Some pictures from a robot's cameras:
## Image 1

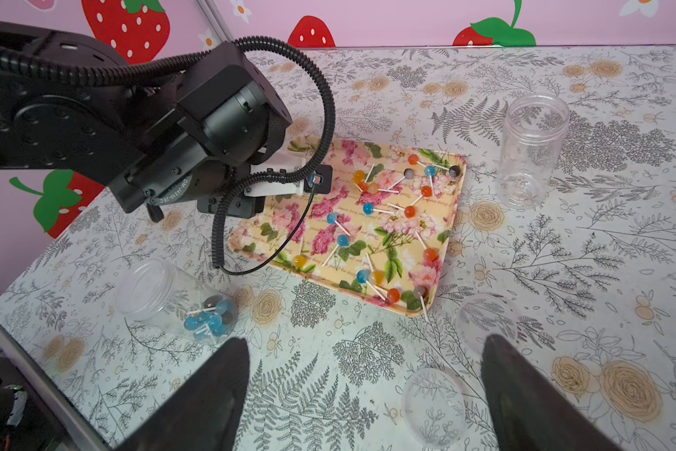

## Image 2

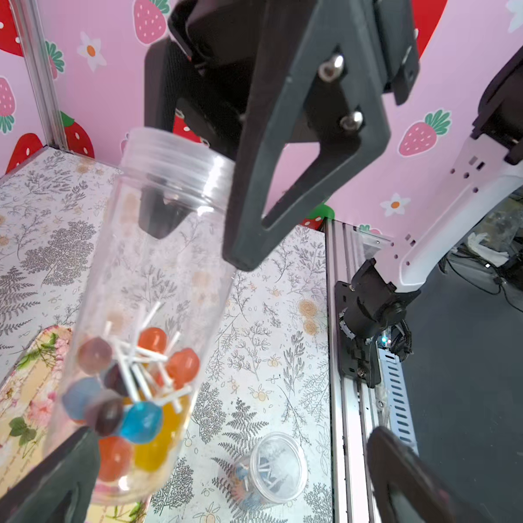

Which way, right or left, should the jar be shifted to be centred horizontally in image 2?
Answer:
right
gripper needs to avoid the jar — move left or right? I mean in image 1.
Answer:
left
